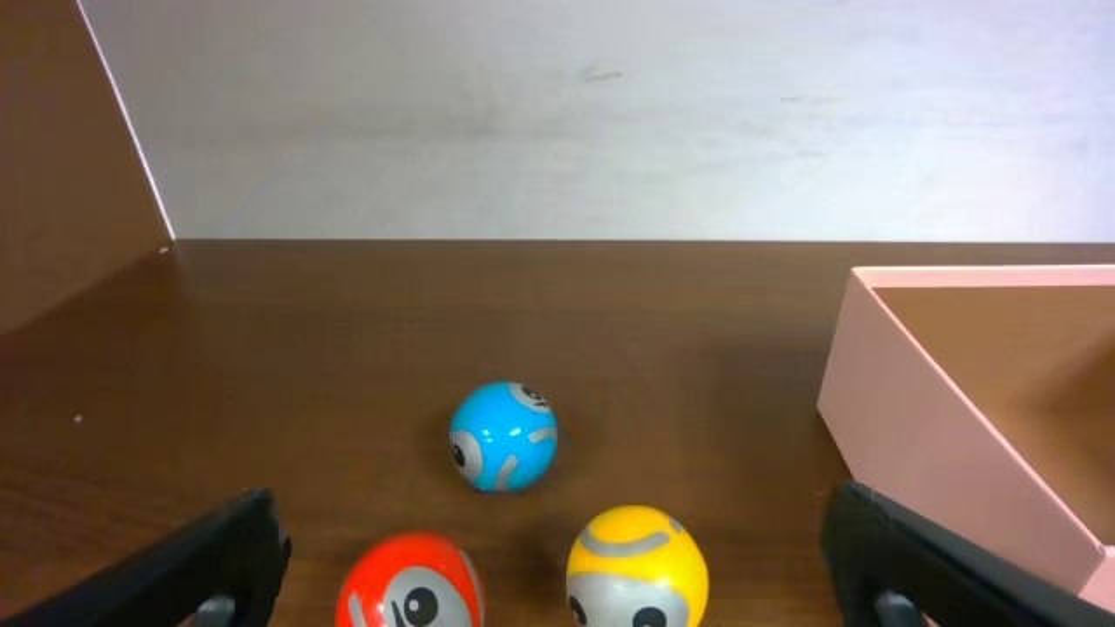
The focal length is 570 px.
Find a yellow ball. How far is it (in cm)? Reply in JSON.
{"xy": [636, 573], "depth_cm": 21.4}
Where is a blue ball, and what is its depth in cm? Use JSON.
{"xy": [506, 424], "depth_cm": 29.4}
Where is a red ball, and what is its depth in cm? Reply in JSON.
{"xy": [412, 586], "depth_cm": 20.9}
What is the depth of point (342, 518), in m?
0.310
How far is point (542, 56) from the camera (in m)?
0.547
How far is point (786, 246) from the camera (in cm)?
60.1
